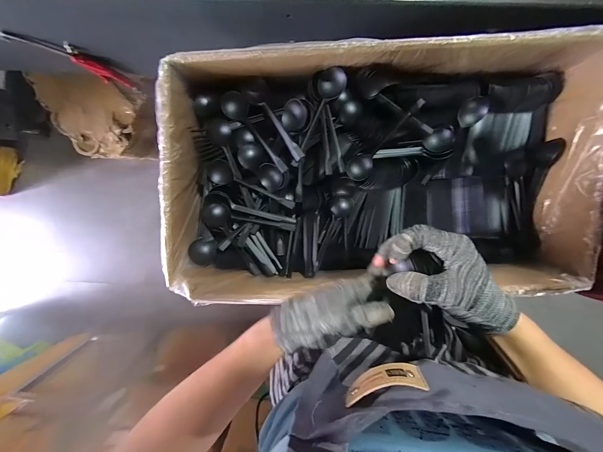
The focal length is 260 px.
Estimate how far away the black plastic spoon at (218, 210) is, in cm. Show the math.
Opposite edges: (200, 217), (295, 223)
Actual size across the view ≈ 14.6 cm
Size in pixels = √((295 - 200)² + (223 - 217)²) = 95 px
Distance = focal length × actual size / size in pixels = 260 × 14.6 / 95 = 40.0 cm
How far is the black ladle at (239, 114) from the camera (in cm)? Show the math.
Opposite edges: (220, 99), (288, 169)
Actual size across the view ≈ 13.8 cm
Size in pixels = √((288 - 220)² + (169 - 99)²) = 98 px
Distance = focal length × actual size / size in pixels = 260 × 13.8 / 98 = 36.6 cm
